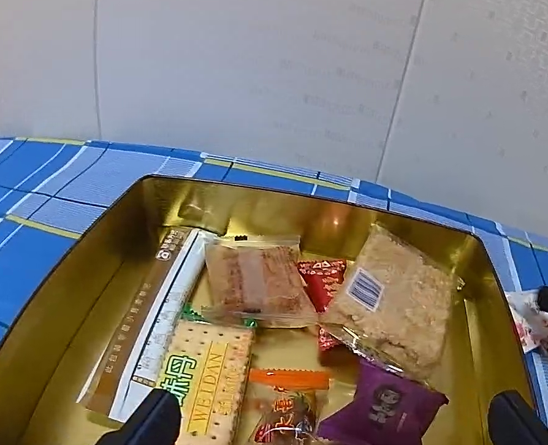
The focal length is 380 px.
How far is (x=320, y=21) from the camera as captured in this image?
1.193 feet

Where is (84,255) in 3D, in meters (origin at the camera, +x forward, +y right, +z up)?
(0.232, -0.129, -0.017)

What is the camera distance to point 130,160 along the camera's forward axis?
42.8 cm

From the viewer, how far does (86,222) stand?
32.9 centimetres

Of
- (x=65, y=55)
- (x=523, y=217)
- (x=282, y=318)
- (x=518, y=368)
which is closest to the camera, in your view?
(x=518, y=368)

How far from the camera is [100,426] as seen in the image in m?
0.17

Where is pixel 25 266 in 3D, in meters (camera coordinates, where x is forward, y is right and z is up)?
(0.275, -0.219, -0.028)

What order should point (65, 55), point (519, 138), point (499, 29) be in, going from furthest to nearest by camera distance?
point (65, 55), point (519, 138), point (499, 29)

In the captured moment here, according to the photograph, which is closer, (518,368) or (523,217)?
(518,368)

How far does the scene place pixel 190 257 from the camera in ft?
0.91

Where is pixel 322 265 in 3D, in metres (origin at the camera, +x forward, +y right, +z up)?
(0.279, 0.036, -0.032)

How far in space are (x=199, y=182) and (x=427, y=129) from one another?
0.26 metres

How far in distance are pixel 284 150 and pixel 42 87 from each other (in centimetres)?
39.6

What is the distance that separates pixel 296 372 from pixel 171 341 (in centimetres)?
7.6

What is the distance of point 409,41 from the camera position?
0.35 metres

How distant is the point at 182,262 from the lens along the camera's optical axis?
0.27 meters

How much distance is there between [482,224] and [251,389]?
323 mm

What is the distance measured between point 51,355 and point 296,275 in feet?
0.57

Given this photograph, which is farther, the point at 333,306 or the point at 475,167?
the point at 475,167

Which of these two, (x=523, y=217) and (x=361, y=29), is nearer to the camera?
(x=361, y=29)

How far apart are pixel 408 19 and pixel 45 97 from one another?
0.51 meters

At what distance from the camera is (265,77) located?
1.349 ft

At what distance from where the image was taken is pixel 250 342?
21.0cm
